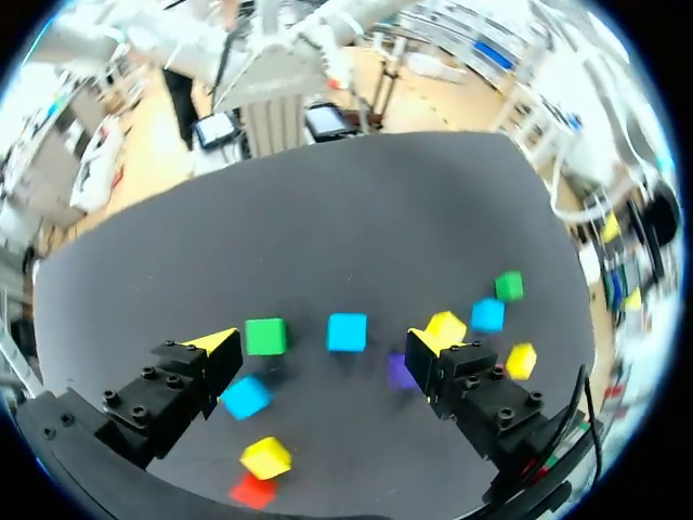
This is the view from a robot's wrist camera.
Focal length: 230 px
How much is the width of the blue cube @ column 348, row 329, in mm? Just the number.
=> 32
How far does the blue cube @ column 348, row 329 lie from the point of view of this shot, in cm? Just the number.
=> 18.4
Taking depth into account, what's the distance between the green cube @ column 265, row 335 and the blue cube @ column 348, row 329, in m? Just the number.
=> 0.069
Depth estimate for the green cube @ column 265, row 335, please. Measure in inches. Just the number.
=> 6.9
